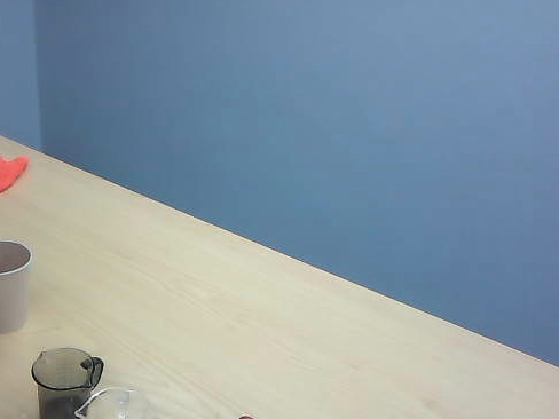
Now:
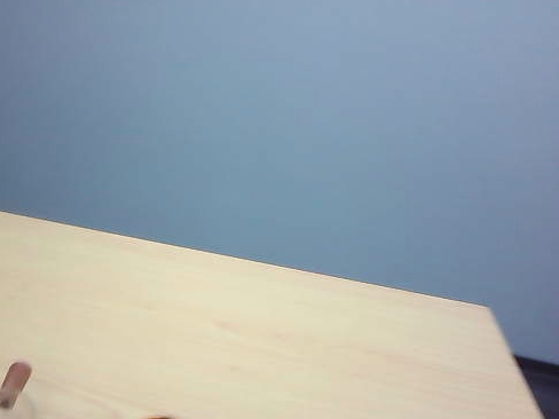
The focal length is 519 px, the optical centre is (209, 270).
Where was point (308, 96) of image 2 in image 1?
[543, 123]
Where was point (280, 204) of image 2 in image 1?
[480, 232]
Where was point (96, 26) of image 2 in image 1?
[322, 28]
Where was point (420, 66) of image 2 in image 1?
out of view
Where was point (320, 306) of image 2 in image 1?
[537, 402]
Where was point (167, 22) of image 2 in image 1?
[398, 29]
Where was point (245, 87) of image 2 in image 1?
[470, 104]
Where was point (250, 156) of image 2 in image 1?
[458, 177]
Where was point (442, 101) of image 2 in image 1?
out of view
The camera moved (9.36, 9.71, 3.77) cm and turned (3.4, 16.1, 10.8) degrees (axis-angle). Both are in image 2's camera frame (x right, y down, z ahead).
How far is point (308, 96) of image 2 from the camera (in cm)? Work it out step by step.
Same point in image 1: (543, 123)
Lens distortion: small
With the camera's turn undone = (543, 123) rotated by (-3.4, -16.1, -10.8) degrees = (337, 131)
Disparity in y = 131 - 96 = 35 px
Pixels from centre = 131 - 270 = -139 px
Depth = (focal length · move down - pixels from centre · move ahead) / disparity = (519 · 9.71 - (-139) · 3.77) / 35 = (5039.49 - (-524.03)) / 35 = 5563.52 / 35 = 159.0 cm
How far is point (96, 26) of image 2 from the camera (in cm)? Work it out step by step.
Same point in image 1: (322, 28)
Lens distortion: small
With the camera's turn undone = (322, 28) rotated by (-3.4, -16.1, -10.8) degrees = (131, 64)
Disparity in y = 64 - 26 = 38 px
Pixels from centre = 64 - 270 = -206 px
Depth = (focal length · move down - pixels from centre · move ahead) / disparity = (519 · 9.71 - (-206) · 3.77) / 38 = (5039.49 - (-776.62)) / 38 = 5816.11 / 38 = 153.1 cm
